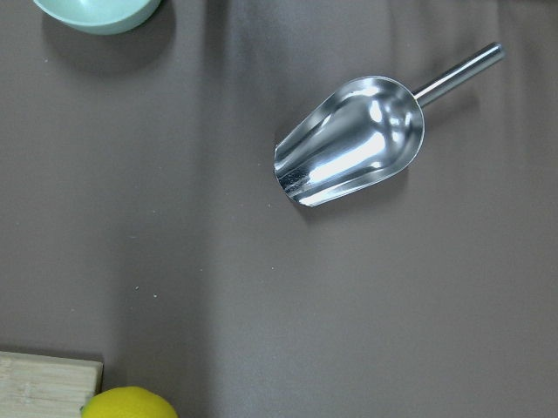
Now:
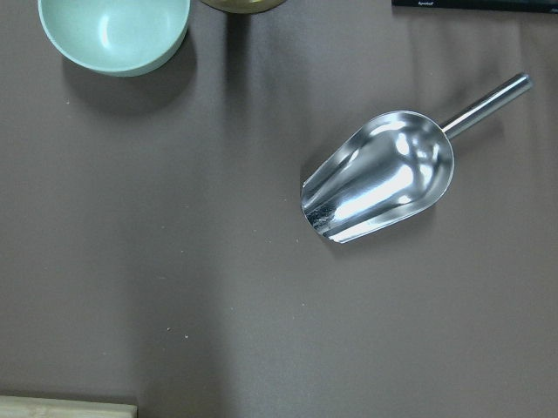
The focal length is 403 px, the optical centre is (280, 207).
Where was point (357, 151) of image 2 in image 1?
[329, 115]
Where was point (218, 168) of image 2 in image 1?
[193, 130]
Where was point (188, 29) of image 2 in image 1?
out of view
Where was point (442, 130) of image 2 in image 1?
[414, 96]
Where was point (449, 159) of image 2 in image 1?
[420, 126]
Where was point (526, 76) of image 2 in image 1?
[498, 45]
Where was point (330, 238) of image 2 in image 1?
[301, 202]
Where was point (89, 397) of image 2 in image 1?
[55, 352]
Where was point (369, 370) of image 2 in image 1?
[336, 335]
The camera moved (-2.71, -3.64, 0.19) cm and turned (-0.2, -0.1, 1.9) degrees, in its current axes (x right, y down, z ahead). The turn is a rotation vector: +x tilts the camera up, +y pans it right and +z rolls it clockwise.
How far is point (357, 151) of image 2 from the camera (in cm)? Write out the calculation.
In image 1: (329, 115)
Lens distortion: small
With the camera's turn undone = (329, 115) rotated by (0.2, 0.1, -1.9) degrees = (327, 112)
Shift in y = 112 - 151 = -39 px
Pixels from centre = 112 - 207 = -95 px
Depth = (focal length * move down - pixels from centre * move ahead) / shift = (403 * (-3.64) - (-95) * 0.19) / (-39) = (-1466.92 - (-18.05)) / (-39) = -1448.87 / (-39) = 37.2 cm
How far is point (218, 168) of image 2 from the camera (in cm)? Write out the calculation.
In image 1: (193, 130)
Lens distortion: small
With the camera's turn undone = (193, 130) rotated by (0.2, 0.1, -1.9) degrees = (191, 131)
Shift in y = 131 - 168 = -37 px
Pixels from centre = 131 - 207 = -76 px
Depth = (focal length * move down - pixels from centre * move ahead) / shift = (403 * (-3.64) - (-76) * 0.19) / (-37) = (-1466.92 - (-14.44)) / (-37) = -1452.48 / (-37) = 39.3 cm
